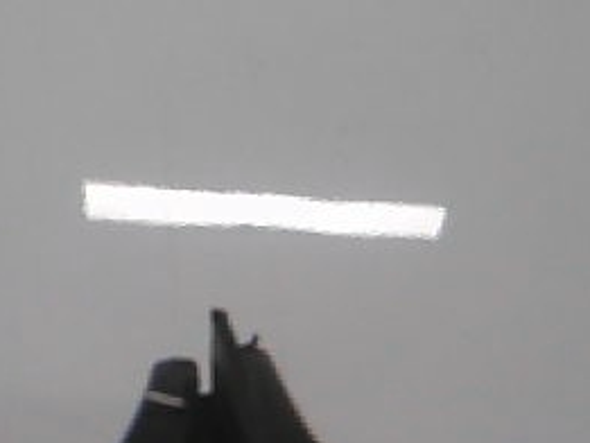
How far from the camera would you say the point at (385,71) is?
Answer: 0.380 m
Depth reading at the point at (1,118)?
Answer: 0.365 m
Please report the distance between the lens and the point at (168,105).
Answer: 0.371 m
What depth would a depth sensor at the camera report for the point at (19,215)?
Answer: 0.364 m
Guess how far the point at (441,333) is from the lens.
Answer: 0.376 m
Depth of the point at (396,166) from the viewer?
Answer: 0.378 m
